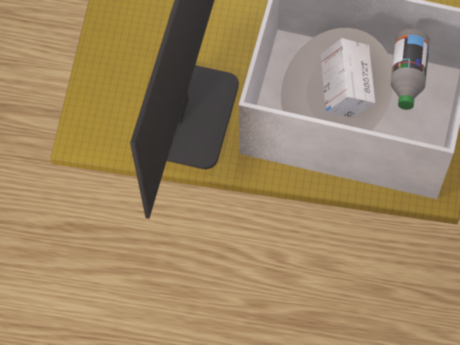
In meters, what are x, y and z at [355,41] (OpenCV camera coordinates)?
(0.247, -0.258, 2.495)

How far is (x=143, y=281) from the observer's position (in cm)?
315.9

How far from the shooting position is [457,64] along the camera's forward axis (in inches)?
101.70

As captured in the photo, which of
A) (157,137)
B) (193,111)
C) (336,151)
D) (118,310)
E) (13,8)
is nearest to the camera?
(157,137)

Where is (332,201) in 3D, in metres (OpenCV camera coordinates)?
(0.202, 0.057, 2.496)

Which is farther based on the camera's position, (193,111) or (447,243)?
(447,243)

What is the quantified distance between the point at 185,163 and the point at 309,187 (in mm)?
250

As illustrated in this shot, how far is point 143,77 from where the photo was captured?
8.547 ft

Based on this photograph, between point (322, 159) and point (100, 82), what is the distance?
49.3 cm

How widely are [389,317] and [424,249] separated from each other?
200 mm

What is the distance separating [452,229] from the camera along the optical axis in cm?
320.2

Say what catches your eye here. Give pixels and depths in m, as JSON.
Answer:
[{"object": "box", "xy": [347, 78], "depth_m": 2.384}]

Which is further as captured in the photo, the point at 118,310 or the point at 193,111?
the point at 118,310

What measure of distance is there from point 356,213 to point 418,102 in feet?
2.296

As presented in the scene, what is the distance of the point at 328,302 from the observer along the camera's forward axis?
123.26 inches

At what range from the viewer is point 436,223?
3.209 meters

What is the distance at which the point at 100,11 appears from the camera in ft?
8.755

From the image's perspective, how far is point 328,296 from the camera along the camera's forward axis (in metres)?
3.137
